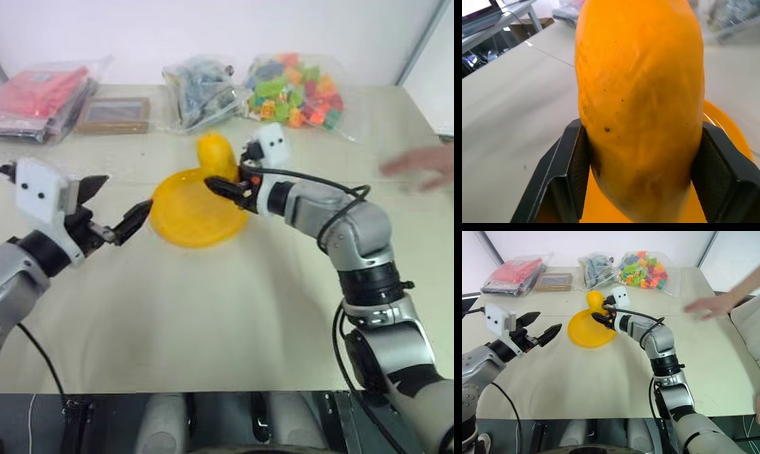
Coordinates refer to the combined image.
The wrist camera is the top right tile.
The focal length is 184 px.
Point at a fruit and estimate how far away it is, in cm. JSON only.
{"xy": [639, 107], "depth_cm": 5.7}
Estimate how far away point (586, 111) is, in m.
0.07
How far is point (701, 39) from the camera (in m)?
0.06
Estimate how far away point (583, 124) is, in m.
0.07
